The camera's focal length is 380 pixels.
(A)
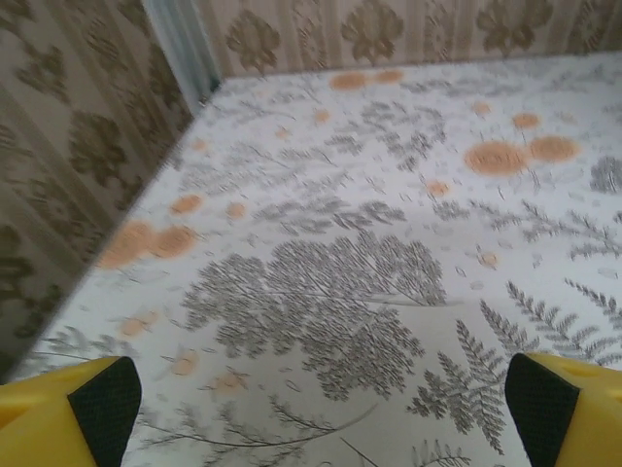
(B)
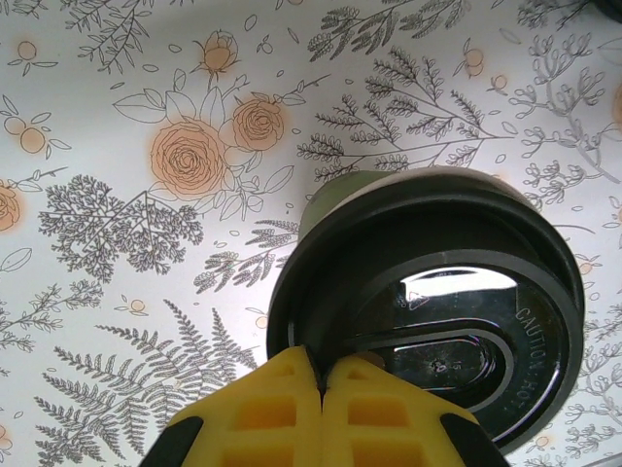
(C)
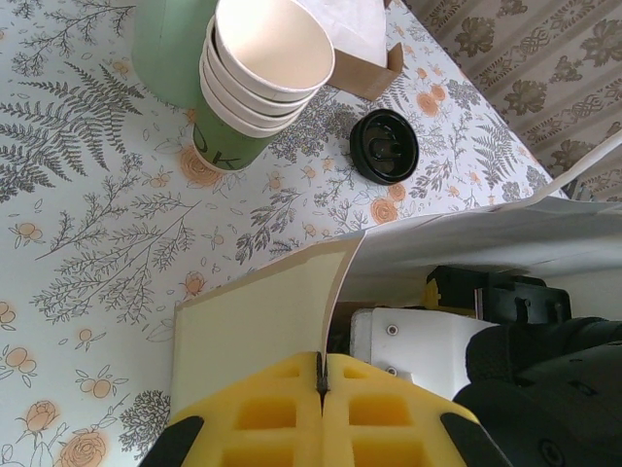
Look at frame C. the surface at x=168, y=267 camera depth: 333 mm
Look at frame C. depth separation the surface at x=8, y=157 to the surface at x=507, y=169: 313 mm
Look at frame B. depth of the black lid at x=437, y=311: 90 mm
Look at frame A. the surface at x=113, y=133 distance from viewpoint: 372 mm
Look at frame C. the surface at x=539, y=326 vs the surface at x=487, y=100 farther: the surface at x=487, y=100
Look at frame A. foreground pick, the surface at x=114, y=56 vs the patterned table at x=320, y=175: the patterned table at x=320, y=175
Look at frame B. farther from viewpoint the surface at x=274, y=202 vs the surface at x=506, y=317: the surface at x=274, y=202
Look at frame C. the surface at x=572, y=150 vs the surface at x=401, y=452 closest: the surface at x=401, y=452
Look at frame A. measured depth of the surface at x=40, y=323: 304 mm
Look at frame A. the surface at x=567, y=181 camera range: 249 mm
